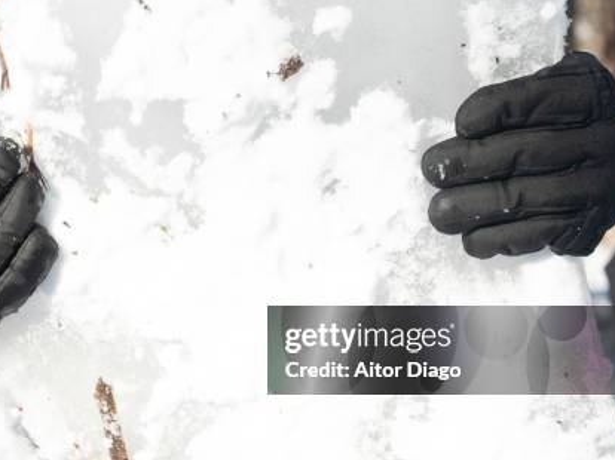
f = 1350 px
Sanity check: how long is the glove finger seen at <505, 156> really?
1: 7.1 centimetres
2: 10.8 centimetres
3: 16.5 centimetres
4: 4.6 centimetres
2: 10.8 centimetres
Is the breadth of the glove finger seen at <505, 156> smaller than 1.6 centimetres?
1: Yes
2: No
2: No
